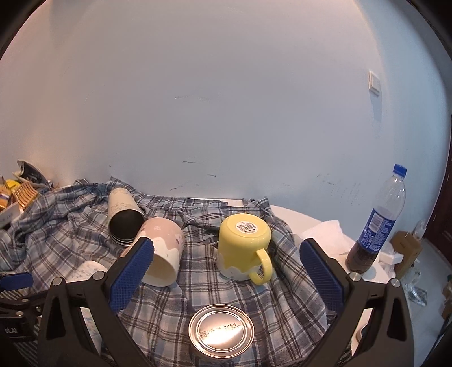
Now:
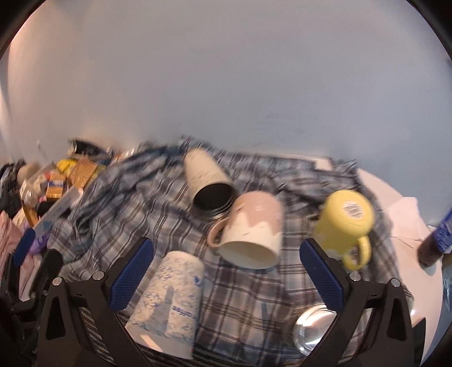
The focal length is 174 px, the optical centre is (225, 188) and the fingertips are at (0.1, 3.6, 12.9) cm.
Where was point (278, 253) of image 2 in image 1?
[178, 269]
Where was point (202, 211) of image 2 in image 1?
[117, 238]
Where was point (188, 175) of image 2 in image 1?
[109, 207]
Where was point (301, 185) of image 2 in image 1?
[208, 219]
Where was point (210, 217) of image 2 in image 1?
[123, 243]
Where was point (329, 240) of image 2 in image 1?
[229, 258]
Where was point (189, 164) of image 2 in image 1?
[111, 197]
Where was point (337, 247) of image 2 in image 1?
[238, 264]
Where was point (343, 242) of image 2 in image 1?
[242, 257]
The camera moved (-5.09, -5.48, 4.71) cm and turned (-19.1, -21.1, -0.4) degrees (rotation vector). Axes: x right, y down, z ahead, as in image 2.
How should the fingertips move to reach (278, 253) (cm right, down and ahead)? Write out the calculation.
Same point in image 1: (178, 269)
Lens distortion: noticeable, but triangulation still works here
With the camera's turn undone = (178, 269) rotated by (19.1, 21.1, 0.4) degrees = (245, 204)
Disparity in y = 204 - 253 = -49 px
Pixels from centre = 204 - 188 = 16 px
Depth = (focal length · move down - pixels from centre · move ahead) / disparity = (174 · (-5.48) - 16 · 4.71) / (-49) = (-953.52 - 75.36) / (-49) = -1028.88 / (-49) = 21.0 cm
Right of the camera ≈ 7.1 cm
Down from the camera ≈ 8.5 cm
Offset = (right, down, depth) - fingertips = (7.1, 8.5, 21.0) - (0.1, 3.6, 12.9) = (7.0, 4.9, 8.1) cm
Would the fingertips close on that exact spot? no
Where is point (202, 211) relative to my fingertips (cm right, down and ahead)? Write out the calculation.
Same point in image 1: (117, 238)
Lens distortion: too large to triangulate
Depth ≈ 32.5 cm
Right of the camera = (x - centre x) · depth / focal length = (202 - 225) · 32.5 / 174 = -4.3 cm
Down from the camera = (y - centre y) · depth / focal length = (211 - 188) · 32.5 / 174 = 4.3 cm
Offset = (right, down, depth) - fingertips = (-4.3, 4.3, 32.5) - (0.1, 3.6, 12.9) = (-4.4, 0.7, 19.6) cm
Would the fingertips close on that exact spot? no
